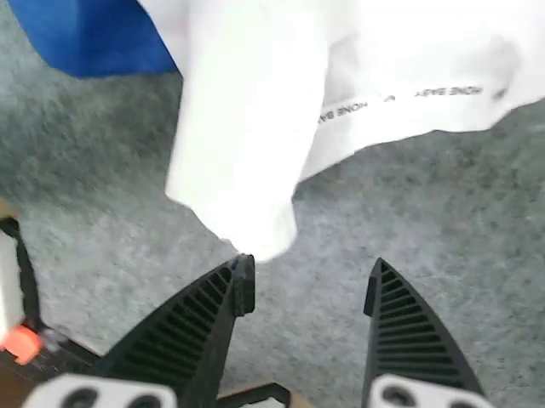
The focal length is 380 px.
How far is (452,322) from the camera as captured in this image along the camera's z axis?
0.215 m

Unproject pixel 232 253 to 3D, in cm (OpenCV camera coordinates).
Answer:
(-2.6, 2.6, 20.2)

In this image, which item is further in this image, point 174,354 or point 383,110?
point 383,110

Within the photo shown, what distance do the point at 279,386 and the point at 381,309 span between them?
158 mm

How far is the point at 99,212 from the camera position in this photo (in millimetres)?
195

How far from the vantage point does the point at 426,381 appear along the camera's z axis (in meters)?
0.079

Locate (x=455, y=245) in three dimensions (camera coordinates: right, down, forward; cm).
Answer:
(9.0, 2.1, 19.8)

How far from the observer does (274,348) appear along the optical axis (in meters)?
0.224

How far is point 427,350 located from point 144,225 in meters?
0.153

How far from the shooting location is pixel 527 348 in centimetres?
22.1

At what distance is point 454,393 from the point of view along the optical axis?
7.1cm

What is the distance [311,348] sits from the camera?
223mm

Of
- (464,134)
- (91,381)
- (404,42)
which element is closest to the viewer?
(91,381)

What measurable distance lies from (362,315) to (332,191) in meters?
0.076

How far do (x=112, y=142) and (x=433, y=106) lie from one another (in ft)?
0.483

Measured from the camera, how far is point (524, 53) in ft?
0.514

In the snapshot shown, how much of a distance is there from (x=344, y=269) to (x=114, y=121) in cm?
13.6

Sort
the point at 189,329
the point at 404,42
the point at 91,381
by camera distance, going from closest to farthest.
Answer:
the point at 91,381 < the point at 189,329 < the point at 404,42

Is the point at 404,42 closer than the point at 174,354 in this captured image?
No

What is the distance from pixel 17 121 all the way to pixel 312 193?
0.143m

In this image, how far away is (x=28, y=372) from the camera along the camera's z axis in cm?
22.9

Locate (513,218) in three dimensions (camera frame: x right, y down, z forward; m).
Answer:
(0.116, 0.007, 0.192)

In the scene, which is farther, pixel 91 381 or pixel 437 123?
pixel 437 123
